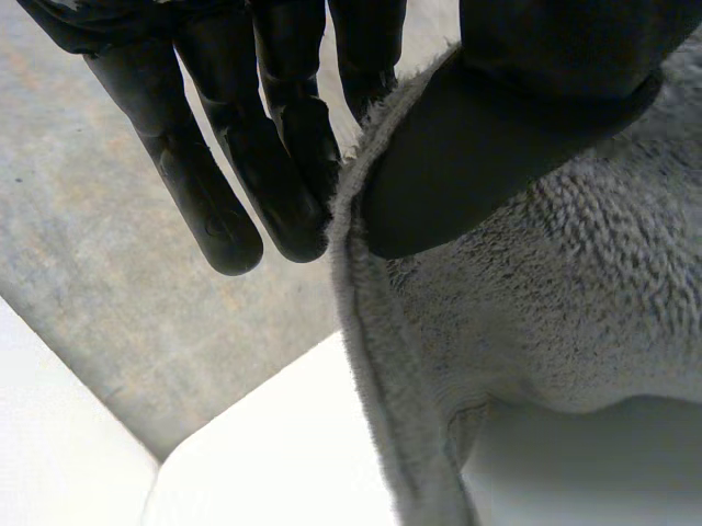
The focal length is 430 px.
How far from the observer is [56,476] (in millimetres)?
498

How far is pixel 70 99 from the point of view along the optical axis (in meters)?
0.603

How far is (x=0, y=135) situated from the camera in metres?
0.593

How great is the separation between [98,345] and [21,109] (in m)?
0.357

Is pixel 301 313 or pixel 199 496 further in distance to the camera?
pixel 301 313

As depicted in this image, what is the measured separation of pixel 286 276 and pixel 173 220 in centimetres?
19.7

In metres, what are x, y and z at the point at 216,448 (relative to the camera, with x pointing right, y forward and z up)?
(-0.201, 0.635, -0.271)

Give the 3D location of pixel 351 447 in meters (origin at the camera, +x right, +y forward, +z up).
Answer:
(-0.001, 0.462, -0.195)

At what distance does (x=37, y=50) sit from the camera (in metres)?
0.584

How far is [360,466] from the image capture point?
0.429m

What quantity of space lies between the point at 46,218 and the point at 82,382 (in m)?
0.257

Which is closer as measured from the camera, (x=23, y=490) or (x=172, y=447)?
(x=23, y=490)

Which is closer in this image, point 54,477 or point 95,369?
point 54,477

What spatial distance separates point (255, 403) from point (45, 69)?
57.1 cm

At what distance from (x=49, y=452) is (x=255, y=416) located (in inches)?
10.10

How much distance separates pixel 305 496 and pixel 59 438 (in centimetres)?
34.2

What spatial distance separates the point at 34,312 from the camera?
63.6 centimetres

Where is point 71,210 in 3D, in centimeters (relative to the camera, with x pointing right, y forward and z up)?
(-41.2, 62.8, 8.2)

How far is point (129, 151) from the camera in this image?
0.632 meters

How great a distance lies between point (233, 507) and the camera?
487 mm

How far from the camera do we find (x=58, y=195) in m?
0.621
